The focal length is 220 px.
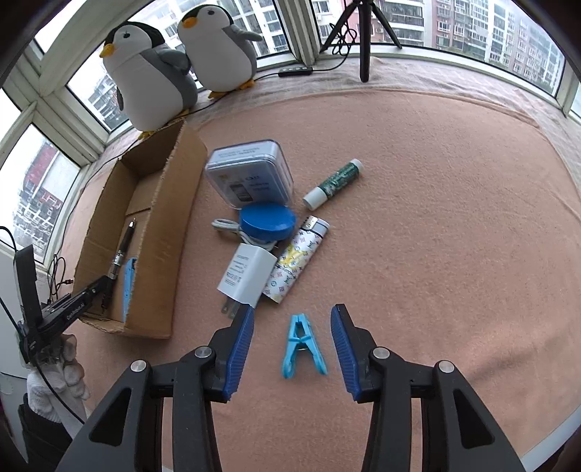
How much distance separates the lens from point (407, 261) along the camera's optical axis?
0.570ft

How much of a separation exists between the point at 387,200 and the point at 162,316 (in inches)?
9.69

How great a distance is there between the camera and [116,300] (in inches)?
9.13

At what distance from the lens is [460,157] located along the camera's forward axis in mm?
194

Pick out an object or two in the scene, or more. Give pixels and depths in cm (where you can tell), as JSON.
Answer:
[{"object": "tripod", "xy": [363, 32]}, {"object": "glue stick", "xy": [332, 183], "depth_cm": 20.3}, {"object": "white charger", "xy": [247, 275], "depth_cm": 17.2}, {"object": "blue round lid", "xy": [267, 217], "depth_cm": 19.0}, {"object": "blue clothes peg", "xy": [301, 346], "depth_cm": 16.3}, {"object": "patterned lighter", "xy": [296, 260], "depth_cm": 18.7}]

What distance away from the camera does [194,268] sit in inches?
8.77

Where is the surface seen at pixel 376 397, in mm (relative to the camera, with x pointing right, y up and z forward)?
(30, -52, 63)

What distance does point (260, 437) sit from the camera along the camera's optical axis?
0.476ft

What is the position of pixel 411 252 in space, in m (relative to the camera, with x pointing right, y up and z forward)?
(0.105, -0.001, 0.175)

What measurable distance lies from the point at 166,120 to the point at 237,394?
51.3 centimetres

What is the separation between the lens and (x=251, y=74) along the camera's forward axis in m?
0.338

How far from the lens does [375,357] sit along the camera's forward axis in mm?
73

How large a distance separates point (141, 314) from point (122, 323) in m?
0.106

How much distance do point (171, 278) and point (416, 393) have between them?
8.85 inches

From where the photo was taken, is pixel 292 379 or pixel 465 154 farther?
pixel 465 154

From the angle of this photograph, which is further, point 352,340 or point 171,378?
point 352,340

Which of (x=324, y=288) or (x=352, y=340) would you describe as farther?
(x=324, y=288)

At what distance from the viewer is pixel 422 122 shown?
0.226 metres
